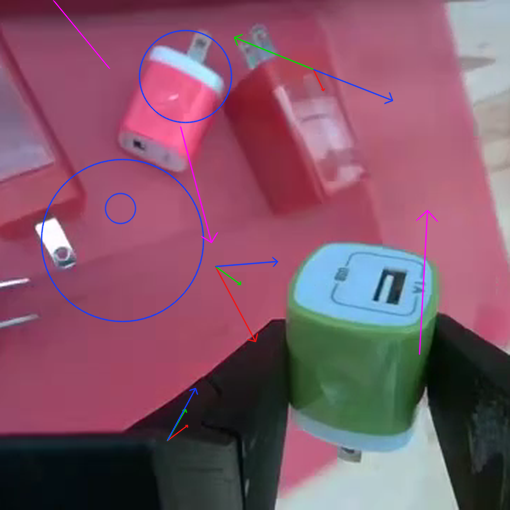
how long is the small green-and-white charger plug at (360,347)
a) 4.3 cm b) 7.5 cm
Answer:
a)
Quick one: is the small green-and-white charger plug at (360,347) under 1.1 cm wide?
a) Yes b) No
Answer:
b)
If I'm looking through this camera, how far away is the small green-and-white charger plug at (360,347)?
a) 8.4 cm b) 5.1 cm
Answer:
a)
